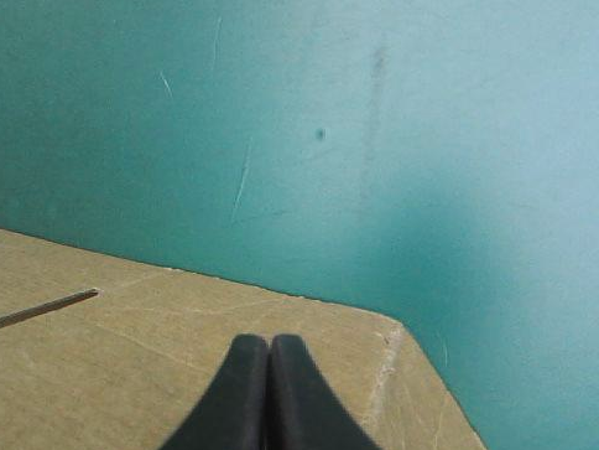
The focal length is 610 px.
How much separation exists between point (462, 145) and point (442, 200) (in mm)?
22

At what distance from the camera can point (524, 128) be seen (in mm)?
239

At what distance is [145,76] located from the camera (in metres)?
0.270

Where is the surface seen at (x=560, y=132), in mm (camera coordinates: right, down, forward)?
(97, -35, 236)

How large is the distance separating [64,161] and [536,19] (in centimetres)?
20.9

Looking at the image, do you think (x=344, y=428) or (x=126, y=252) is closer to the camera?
(x=344, y=428)

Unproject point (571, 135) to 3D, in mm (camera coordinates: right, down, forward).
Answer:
(101, -33, 236)

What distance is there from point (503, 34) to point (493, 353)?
123 mm

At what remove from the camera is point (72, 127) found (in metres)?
0.280

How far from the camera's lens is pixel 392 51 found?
0.809 ft

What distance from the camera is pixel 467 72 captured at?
24.1cm

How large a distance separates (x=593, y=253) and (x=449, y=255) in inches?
2.00

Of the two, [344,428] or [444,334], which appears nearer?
[344,428]

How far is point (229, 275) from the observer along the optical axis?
0.269 meters

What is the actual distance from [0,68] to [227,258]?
0.143 metres

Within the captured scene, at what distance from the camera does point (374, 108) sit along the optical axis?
250 millimetres

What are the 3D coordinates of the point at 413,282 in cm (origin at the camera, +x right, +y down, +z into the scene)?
(4.6, 2.3, 25.2)

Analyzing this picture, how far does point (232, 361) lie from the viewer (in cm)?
10.4

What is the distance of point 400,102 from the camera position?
24.8 cm

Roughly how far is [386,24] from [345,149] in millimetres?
52
